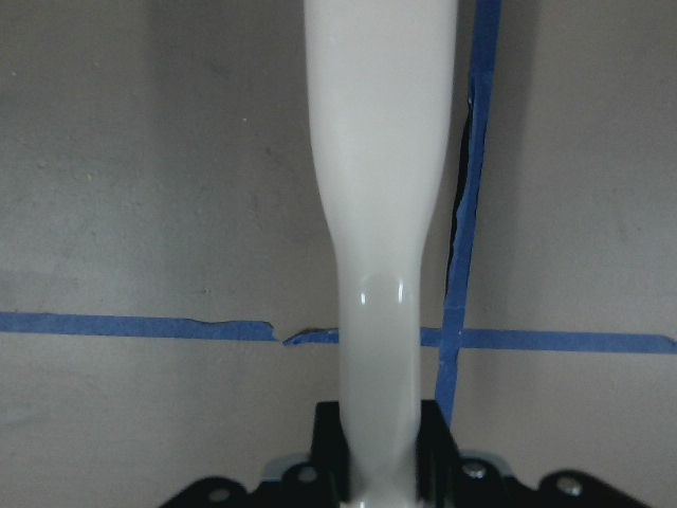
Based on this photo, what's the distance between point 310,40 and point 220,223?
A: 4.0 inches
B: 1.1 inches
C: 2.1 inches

A

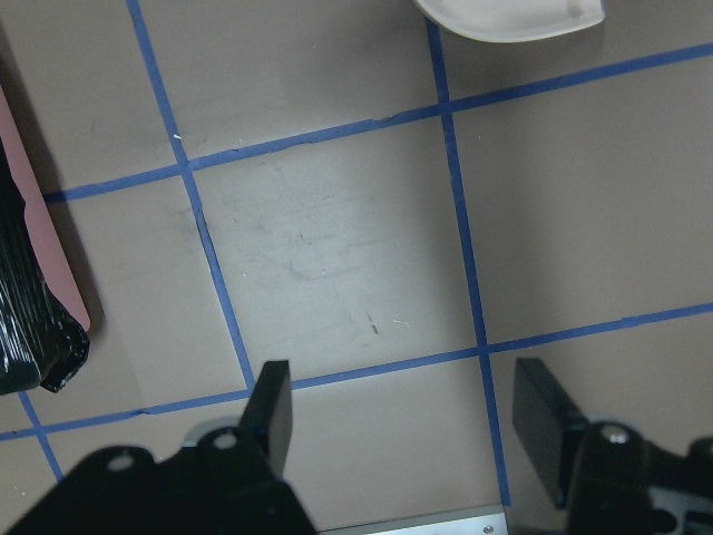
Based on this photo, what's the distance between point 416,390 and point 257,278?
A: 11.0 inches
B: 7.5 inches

B

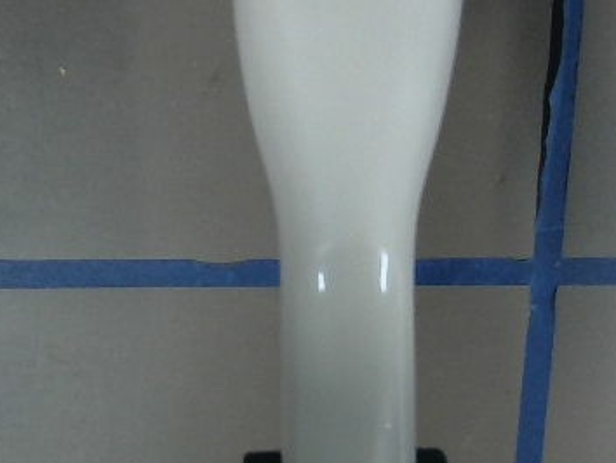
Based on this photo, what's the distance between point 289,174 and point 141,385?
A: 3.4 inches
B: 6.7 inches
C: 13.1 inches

B

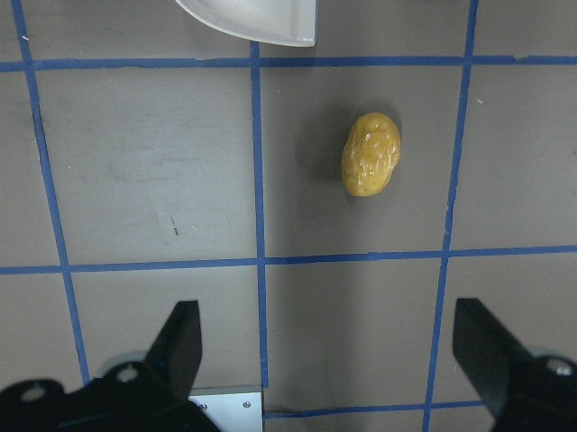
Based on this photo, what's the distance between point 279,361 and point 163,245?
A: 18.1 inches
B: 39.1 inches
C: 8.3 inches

C

